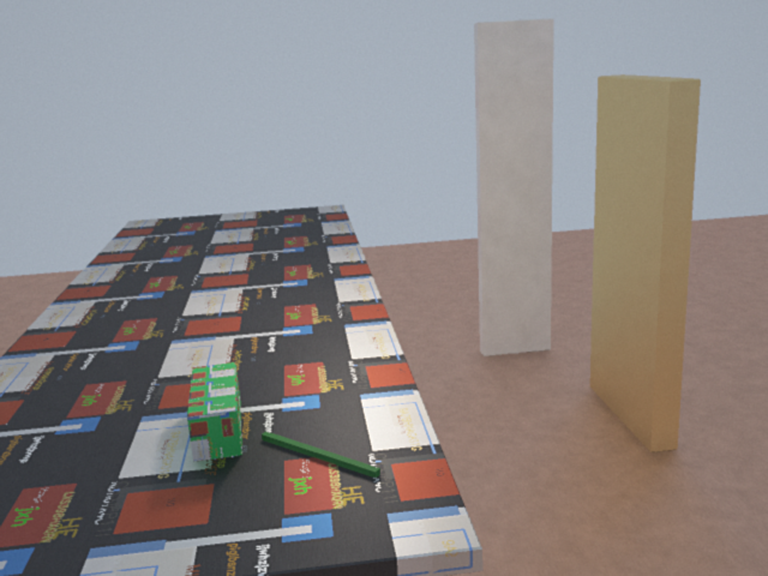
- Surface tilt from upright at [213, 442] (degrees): 0
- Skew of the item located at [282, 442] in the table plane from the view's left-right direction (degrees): 36
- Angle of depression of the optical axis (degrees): 17
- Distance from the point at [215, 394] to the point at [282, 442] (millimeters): 111
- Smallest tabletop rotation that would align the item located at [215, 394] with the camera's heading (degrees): 10
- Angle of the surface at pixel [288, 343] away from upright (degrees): 90
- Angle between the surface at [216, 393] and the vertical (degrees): 90
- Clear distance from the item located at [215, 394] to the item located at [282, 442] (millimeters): 27
